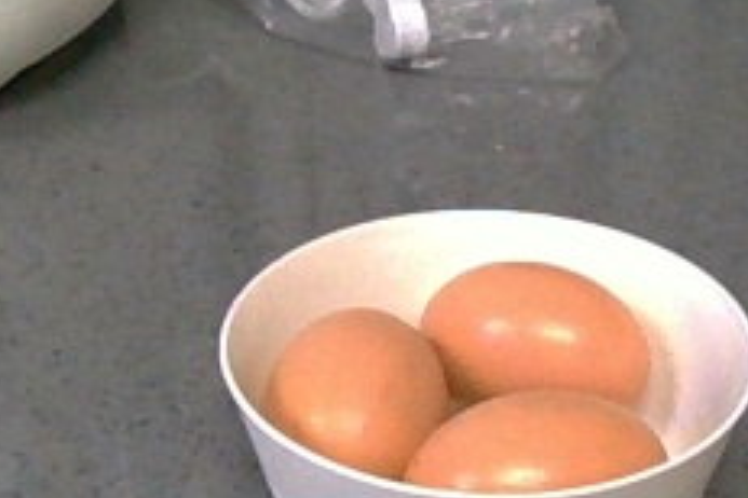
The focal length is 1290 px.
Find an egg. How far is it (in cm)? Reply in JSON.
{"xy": [552, 438], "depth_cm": 25.7}
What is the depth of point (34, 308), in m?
0.386
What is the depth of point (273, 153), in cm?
48.8
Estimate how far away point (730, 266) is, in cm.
41.4
